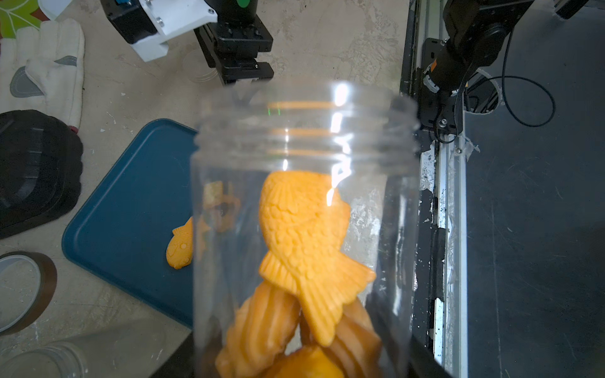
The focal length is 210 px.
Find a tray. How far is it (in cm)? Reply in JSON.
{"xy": [125, 196], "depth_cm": 30.9}
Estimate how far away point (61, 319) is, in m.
0.261
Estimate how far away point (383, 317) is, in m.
0.275
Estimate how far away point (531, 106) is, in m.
0.377
